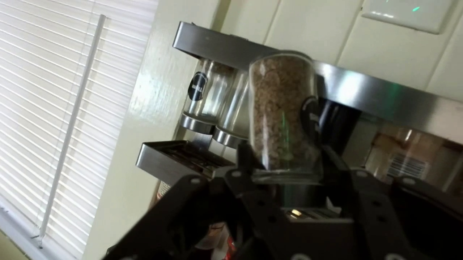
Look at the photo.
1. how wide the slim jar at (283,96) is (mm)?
41 mm.
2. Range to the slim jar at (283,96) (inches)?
6.2 in.
